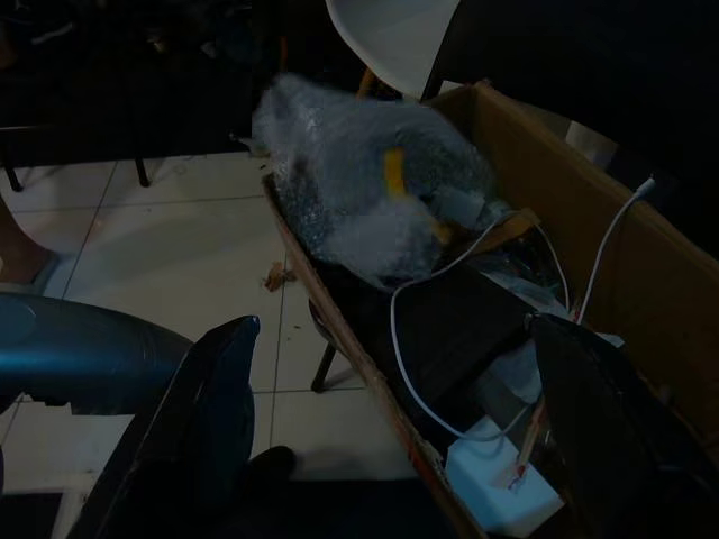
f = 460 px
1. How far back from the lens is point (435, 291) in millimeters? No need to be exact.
Around 442 millimetres.
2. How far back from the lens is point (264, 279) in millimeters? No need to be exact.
Around 1129 millimetres.
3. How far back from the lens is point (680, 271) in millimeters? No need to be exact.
Around 428 millimetres.
